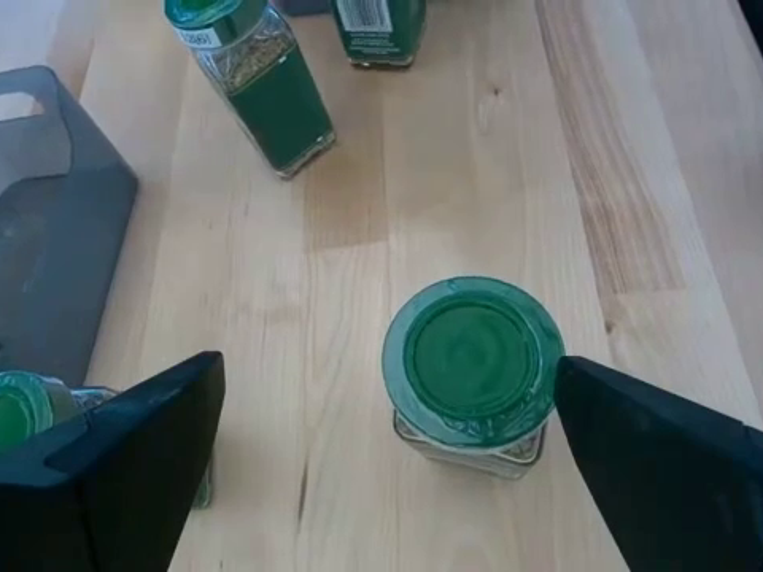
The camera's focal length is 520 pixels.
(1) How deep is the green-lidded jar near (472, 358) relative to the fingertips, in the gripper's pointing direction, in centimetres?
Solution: 1.6 cm
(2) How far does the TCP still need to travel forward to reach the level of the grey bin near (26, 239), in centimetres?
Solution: 23.2 cm
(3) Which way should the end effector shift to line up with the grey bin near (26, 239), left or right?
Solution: left
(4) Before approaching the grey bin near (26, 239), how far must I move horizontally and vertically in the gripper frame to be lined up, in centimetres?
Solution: left: 21.2 cm; down: 2.8 cm
